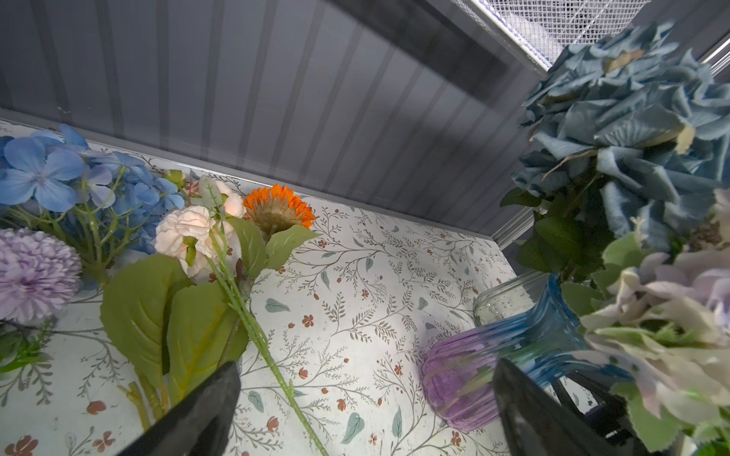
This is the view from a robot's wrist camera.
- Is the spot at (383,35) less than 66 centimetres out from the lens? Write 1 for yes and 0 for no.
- 1
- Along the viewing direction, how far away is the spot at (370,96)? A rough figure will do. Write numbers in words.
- forty-three centimetres
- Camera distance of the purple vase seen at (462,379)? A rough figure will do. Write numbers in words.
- thirty-one centimetres
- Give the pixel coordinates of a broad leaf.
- (138,308)
